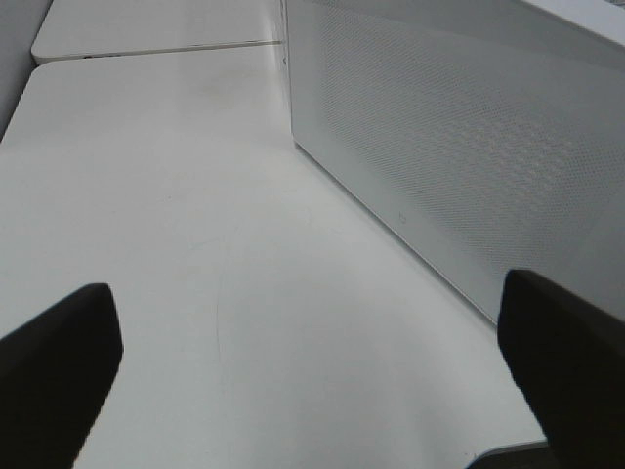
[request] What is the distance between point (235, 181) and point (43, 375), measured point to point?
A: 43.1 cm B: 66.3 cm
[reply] A
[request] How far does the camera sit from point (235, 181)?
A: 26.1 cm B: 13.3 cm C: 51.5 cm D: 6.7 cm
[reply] C
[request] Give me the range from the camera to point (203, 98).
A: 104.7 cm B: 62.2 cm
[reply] B
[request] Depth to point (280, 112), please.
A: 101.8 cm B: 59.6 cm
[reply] B
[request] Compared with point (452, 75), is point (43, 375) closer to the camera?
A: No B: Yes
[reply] B
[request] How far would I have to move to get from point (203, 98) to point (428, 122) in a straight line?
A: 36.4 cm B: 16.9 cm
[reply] A
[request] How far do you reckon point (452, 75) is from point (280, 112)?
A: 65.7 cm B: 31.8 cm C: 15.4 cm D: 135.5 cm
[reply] B
